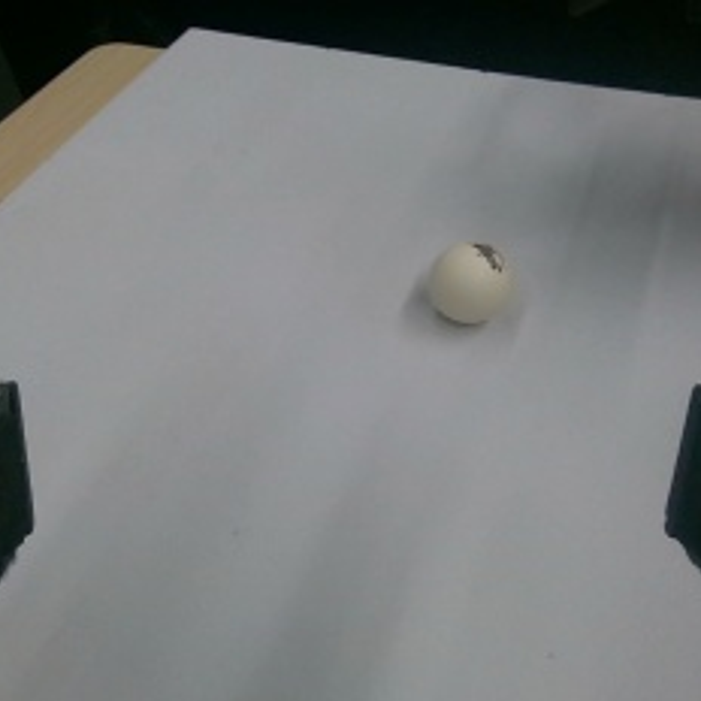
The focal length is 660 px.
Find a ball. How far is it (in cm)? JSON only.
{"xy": [472, 279], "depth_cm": 30.5}
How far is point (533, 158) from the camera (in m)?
0.418
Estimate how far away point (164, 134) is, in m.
0.465
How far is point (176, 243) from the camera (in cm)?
39.3
